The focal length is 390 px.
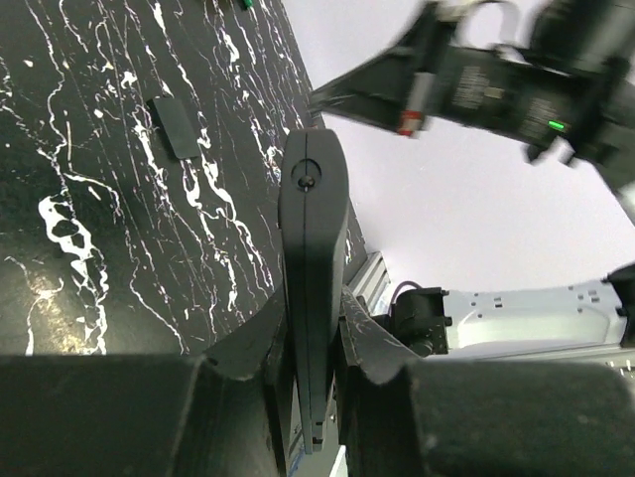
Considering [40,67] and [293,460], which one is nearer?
[40,67]

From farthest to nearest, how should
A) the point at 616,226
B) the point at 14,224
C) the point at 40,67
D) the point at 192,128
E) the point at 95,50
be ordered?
the point at 616,226 → the point at 192,128 → the point at 95,50 → the point at 40,67 → the point at 14,224

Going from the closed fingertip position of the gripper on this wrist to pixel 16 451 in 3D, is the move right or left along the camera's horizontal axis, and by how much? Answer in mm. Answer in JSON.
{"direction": "left", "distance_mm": 21}

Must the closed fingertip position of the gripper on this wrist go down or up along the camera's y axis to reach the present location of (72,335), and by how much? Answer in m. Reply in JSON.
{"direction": "down", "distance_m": 0.036}

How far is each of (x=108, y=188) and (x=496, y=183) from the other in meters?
0.68

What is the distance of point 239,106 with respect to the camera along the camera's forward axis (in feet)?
1.54

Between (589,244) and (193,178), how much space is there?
2.371 ft

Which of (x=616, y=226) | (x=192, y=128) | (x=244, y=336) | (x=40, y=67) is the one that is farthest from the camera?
(x=616, y=226)

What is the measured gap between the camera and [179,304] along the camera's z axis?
30.9 centimetres

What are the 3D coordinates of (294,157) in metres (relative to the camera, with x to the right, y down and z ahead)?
(-0.005, -0.017, 0.078)

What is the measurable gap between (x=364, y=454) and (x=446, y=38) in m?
0.30

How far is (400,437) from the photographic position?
0.05 metres

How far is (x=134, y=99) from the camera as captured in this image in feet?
1.05

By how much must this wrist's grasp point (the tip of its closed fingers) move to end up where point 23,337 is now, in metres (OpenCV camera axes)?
(-0.157, 0.032, 0.057)

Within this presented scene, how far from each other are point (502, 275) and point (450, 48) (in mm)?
611

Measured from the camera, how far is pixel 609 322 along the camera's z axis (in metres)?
0.42

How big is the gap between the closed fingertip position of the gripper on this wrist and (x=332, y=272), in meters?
0.07

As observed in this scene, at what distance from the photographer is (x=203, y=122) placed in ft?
1.31

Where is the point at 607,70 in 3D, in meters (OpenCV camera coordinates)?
(0.205, -0.122, 0.272)

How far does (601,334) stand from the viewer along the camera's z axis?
435 millimetres

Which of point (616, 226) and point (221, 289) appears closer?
point (221, 289)

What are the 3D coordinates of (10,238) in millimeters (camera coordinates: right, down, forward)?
(-171, -2, 212)

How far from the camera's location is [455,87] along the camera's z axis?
0.30 m

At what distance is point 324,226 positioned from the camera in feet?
0.24

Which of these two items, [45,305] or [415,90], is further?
[415,90]

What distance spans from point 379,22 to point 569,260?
0.58 metres

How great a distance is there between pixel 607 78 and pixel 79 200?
37.7 centimetres
